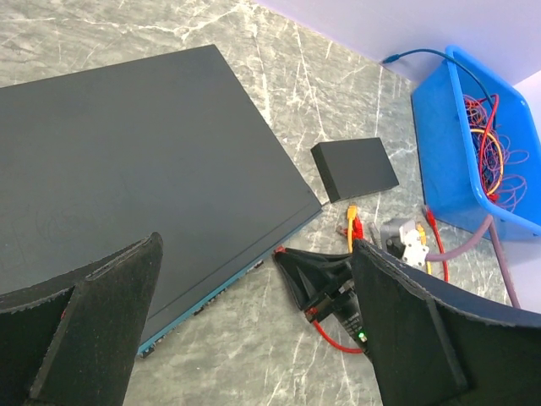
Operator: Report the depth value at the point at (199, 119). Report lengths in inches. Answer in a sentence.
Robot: The estimated depth of the point at (199, 119) from the camera is 16.8 inches.
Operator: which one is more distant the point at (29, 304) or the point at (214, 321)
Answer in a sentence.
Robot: Ranking the point at (29, 304) and the point at (214, 321) by depth, the farther comes out as the point at (214, 321).
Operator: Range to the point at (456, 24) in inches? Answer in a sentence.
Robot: The range from the camera to the point at (456, 24) is 27.0 inches.
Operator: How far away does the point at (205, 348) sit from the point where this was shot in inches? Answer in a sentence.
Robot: From the lens, the point at (205, 348) is about 14.8 inches away.
